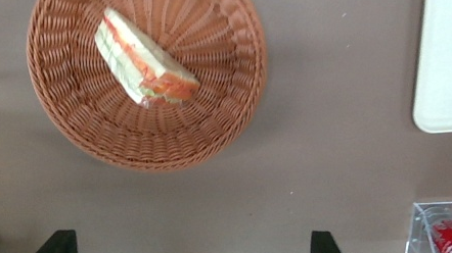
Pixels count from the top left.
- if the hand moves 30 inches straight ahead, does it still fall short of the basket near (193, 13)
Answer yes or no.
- No.
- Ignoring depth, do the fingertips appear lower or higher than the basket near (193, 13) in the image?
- Lower.
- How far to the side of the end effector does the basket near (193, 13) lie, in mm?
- Left by 28 millimeters.
